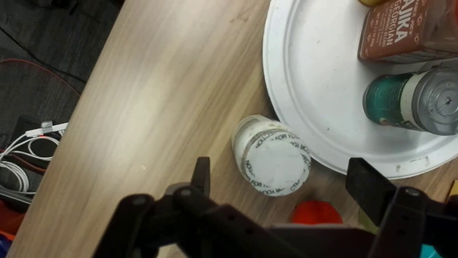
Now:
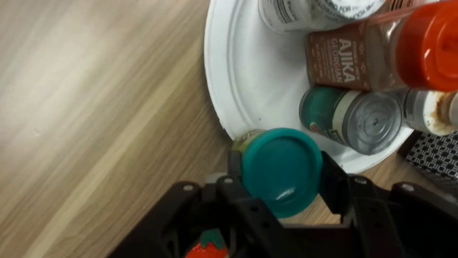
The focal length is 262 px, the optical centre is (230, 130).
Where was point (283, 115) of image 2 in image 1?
[348, 116]
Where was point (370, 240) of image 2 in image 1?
on the gripper
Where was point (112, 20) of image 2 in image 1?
[186, 68]
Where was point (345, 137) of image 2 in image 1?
[420, 125]
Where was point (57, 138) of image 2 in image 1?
[158, 170]
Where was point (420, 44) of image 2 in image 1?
out of view
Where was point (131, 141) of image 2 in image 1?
[214, 163]
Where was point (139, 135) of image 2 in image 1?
[220, 157]
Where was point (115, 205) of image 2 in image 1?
hidden
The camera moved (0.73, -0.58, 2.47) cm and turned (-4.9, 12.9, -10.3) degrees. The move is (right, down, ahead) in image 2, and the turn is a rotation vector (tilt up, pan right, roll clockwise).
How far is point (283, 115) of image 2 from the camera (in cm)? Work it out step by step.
In image 1: (348, 116)
Lens distortion: small
Corrected for the turn = (348, 116) rotated by (4.9, -12.9, 10.3) degrees = (286, 110)
Parallax in y = 110 − 115 = -5 px, too small to triangulate
Depth by eye ≈ 22.9 cm
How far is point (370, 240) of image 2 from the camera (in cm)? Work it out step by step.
In image 1: it moves with the camera, so can't triangulate
Depth by eye ≈ 7.9 cm
